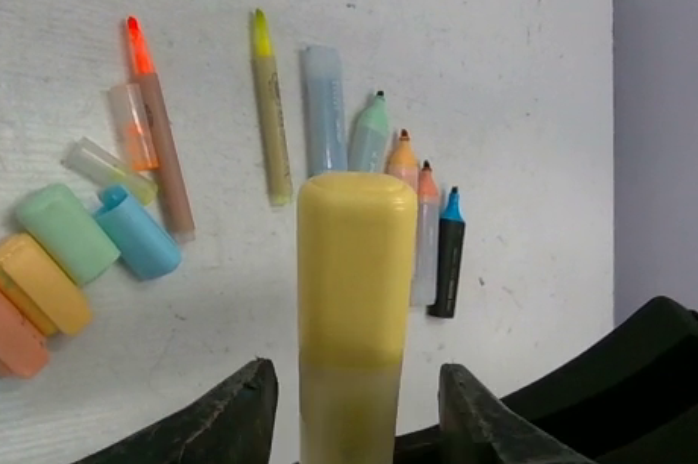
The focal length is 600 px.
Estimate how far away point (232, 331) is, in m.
0.33
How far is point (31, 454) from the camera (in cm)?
25.8
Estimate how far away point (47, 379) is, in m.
0.26
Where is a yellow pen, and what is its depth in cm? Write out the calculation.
Location: (263, 59)
Endpoints: (257, 9), (282, 203)
Size in pixels = sqrt((282 - 257)^2 + (203 - 9)^2) = 196 px
True size ≈ 10.5 cm
Distance from the camera = focal length * true size / size in pixels = 600 * 10.5 / 196 = 32.1 cm
